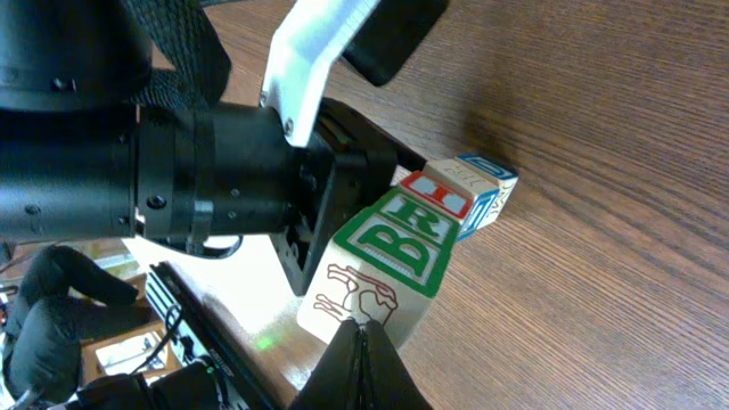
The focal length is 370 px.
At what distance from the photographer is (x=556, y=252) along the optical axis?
20.3cm

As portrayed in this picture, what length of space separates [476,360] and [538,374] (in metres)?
0.038

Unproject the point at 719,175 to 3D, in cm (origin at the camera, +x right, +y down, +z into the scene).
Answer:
(15.4, -1.2, 15.8)

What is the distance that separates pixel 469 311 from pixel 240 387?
0.291 meters

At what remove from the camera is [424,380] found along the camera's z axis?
0.272 m

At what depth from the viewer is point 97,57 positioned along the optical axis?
9.1 centimetres

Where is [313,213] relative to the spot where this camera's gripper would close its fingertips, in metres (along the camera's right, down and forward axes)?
(-0.018, -0.031, 0.045)

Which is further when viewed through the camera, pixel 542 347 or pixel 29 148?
pixel 542 347

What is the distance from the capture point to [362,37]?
13.0 centimetres

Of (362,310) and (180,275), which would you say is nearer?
(362,310)

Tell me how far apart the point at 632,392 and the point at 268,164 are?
21.4cm

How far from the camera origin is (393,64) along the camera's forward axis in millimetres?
138

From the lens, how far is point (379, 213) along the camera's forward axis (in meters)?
0.122

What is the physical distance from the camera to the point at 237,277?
0.413 meters

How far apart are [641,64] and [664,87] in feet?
0.047

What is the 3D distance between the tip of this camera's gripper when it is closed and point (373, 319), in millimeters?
6

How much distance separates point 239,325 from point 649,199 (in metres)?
0.401

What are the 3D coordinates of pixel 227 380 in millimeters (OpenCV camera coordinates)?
(-148, 196, 407)

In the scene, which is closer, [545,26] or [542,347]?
[545,26]

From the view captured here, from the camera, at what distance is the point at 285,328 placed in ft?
1.215

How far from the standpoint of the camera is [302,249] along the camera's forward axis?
0.150 meters

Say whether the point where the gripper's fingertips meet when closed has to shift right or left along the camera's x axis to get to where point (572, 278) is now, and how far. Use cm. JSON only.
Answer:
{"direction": "right", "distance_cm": 11.5}

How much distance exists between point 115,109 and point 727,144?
23.8 centimetres

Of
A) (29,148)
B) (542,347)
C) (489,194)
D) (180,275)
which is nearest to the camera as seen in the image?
(29,148)

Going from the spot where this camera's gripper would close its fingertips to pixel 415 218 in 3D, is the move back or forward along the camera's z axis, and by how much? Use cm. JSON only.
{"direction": "forward", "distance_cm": 3.3}

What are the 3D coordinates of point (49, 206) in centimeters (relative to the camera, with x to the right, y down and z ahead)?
(-9.7, 0.1, 11.4)

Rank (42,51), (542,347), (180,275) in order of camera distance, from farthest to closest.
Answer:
(180,275) → (542,347) → (42,51)
